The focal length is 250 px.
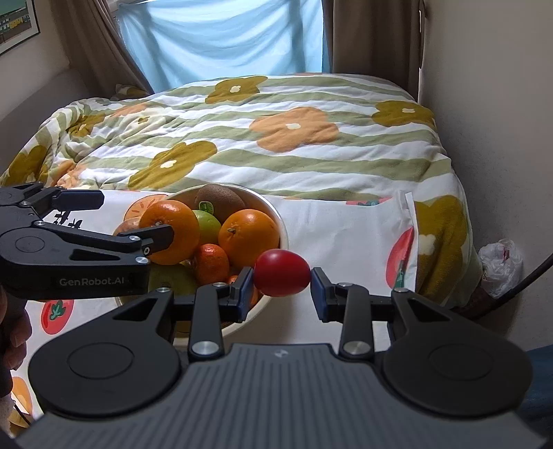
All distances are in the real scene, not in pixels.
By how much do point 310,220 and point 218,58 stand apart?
1.467 m

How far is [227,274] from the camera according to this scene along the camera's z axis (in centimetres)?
22.6

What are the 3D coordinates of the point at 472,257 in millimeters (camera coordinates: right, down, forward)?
(453, 107, 472)

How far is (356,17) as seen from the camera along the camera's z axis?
946 mm

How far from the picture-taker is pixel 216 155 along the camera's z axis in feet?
2.364

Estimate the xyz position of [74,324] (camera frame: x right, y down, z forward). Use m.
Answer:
(-0.264, 0.145, 0.230)

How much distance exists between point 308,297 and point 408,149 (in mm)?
563

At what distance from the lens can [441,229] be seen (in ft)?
1.491

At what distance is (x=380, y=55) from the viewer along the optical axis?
108.5cm

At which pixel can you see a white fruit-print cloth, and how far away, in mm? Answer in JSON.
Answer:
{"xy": [345, 235], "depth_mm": 286}

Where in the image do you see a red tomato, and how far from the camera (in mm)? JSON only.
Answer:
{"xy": [281, 278], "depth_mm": 133}

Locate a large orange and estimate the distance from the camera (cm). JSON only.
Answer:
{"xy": [183, 228], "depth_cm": 20.4}

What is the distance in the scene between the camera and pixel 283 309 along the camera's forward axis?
0.774ft

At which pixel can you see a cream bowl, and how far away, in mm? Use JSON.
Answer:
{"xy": [278, 217], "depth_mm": 265}

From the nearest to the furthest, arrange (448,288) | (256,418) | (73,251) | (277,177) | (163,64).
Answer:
(256,418) → (73,251) → (448,288) → (277,177) → (163,64)

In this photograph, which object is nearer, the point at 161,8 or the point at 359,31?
the point at 359,31

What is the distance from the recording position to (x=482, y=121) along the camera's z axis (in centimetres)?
60.1

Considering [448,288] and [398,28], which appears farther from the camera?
[398,28]

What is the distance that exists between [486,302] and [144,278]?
0.734m

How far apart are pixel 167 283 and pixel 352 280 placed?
0.581 ft

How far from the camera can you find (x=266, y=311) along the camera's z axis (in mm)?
236

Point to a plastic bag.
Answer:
[501,262]
